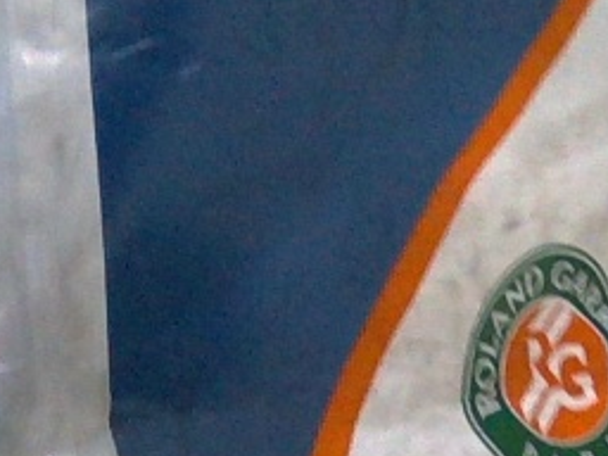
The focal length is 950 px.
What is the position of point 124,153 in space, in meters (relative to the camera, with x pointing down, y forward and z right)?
(-0.006, 0.076, -0.014)

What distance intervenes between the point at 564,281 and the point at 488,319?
10 millimetres

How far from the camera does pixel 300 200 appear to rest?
0.083 meters

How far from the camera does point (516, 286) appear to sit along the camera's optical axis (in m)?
0.094

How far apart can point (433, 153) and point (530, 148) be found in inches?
0.47

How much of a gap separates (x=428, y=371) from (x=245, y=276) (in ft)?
0.069

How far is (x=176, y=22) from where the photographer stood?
0.259 feet

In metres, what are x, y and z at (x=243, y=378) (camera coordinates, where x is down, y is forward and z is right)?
(0.013, 0.079, -0.005)

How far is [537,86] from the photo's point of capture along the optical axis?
3.81 inches

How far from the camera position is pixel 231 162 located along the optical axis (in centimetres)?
8.0

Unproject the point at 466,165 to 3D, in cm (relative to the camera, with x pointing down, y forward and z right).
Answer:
(-0.6, 9.2, 1.6)

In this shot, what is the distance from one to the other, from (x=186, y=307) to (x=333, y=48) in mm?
26

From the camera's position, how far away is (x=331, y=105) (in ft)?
0.278

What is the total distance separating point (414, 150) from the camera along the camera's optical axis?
0.291 ft

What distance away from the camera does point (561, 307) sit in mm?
96

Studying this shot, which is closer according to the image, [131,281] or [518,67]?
[131,281]

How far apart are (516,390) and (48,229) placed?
0.048 metres

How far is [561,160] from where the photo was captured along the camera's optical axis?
97 mm
